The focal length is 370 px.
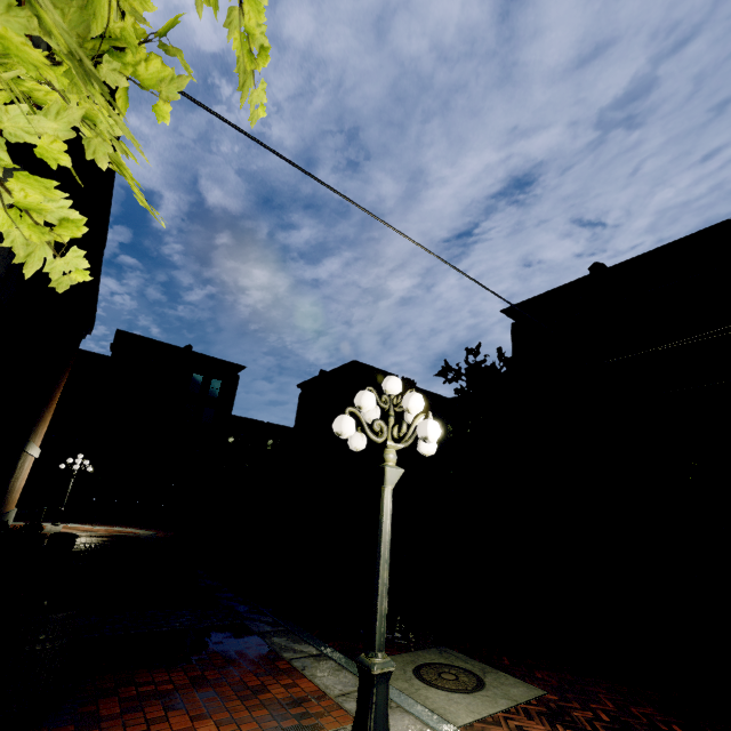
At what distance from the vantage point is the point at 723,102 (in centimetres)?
6494

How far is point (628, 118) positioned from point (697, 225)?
26.4m

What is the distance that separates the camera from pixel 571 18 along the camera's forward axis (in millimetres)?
76625

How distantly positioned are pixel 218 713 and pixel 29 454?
16548mm

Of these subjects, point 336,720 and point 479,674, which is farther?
point 479,674

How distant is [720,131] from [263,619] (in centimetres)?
10024

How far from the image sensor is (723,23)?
2459 inches

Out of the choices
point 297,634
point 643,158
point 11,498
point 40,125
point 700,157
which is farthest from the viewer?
point 643,158

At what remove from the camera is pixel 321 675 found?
5000 millimetres

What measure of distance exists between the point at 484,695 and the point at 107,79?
721cm

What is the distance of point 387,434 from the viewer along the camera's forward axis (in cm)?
421

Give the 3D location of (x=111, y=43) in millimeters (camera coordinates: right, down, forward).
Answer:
(-622, -786, 894)

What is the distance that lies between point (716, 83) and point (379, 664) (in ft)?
336

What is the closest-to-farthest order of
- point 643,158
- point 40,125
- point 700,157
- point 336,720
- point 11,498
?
point 40,125, point 336,720, point 11,498, point 700,157, point 643,158

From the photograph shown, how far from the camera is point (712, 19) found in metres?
63.3

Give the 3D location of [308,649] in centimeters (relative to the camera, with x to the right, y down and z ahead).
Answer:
(-91, 456, 587)

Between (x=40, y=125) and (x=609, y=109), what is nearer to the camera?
(x=40, y=125)

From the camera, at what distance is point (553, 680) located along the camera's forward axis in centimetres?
589

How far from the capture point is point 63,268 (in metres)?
1.18

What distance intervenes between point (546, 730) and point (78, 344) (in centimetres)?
2281

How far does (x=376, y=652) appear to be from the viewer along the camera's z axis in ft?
11.2

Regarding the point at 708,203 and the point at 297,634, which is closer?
the point at 297,634

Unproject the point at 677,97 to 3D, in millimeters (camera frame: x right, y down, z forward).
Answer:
(59134, -50701, 69188)
